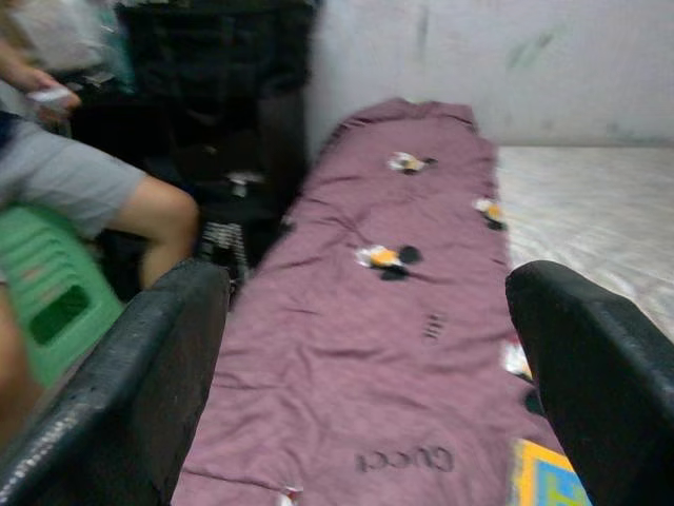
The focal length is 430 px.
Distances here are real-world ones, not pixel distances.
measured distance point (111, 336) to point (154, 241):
1005 mm
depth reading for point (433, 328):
637 mm
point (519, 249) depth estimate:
848 mm
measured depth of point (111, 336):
64 mm
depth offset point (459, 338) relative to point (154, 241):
-376 mm
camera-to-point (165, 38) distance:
1060 mm
